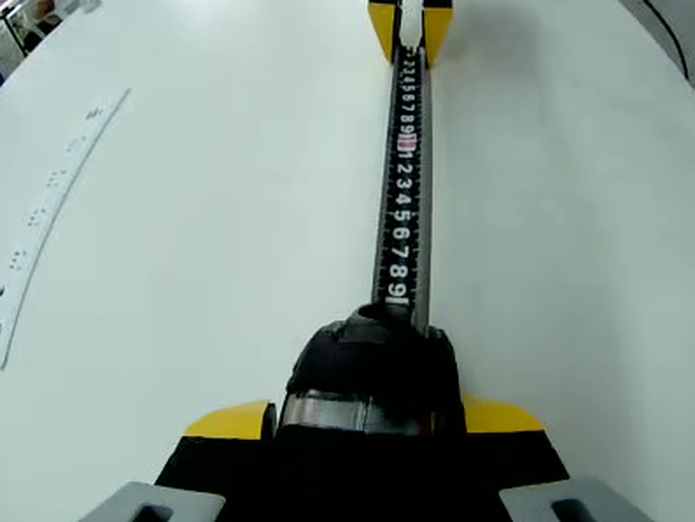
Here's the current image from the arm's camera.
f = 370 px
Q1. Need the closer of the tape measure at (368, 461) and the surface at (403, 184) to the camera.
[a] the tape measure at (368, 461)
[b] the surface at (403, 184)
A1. a

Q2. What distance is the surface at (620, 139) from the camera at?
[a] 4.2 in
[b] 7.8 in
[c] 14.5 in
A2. b

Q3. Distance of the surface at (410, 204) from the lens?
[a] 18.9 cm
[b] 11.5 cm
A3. a

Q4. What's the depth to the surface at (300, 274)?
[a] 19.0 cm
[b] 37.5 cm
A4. a

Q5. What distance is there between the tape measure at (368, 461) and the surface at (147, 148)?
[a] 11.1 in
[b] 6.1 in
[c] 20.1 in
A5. a

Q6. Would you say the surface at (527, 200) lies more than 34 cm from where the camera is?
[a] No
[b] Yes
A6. a

